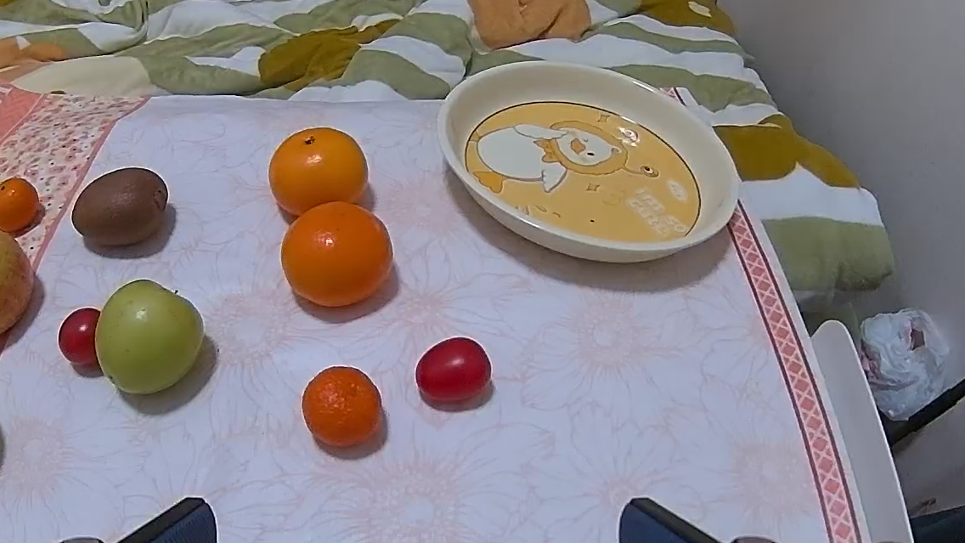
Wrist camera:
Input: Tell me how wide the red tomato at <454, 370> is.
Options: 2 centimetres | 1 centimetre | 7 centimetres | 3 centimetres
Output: 3 centimetres
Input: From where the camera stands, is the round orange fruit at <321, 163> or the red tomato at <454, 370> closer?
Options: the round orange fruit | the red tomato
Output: the red tomato
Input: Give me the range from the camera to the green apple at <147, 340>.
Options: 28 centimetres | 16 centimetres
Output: 28 centimetres
